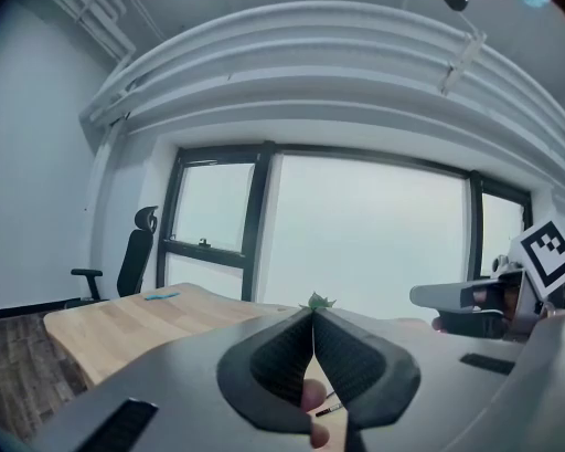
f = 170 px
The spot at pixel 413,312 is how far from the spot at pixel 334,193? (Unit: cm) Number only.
103.4

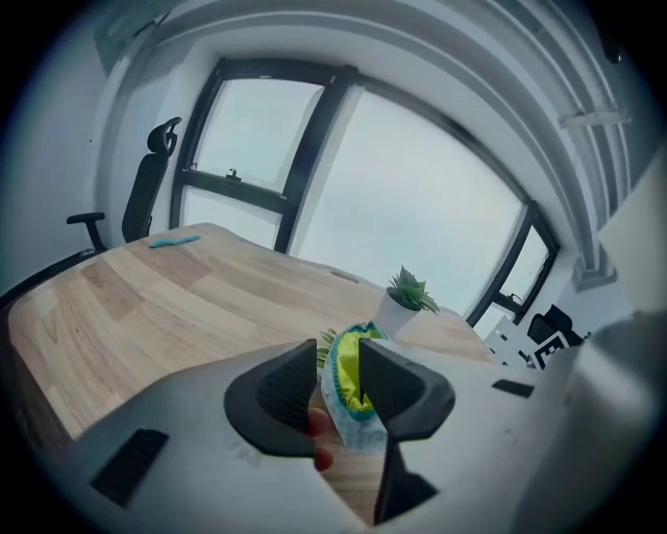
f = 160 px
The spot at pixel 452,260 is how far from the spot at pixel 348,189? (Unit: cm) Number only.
86.6

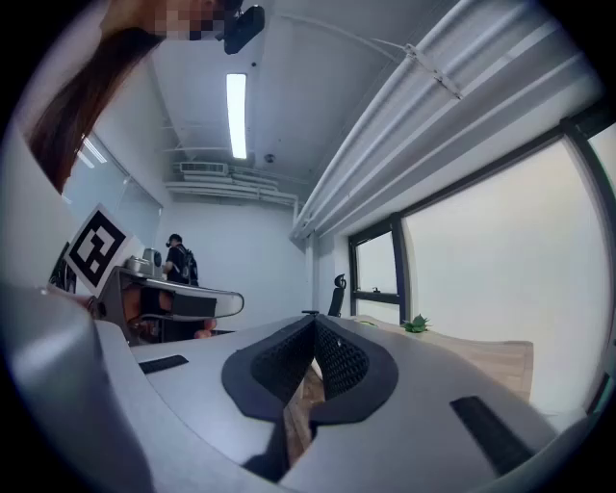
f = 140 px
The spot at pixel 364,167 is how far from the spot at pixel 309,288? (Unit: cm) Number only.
210.0

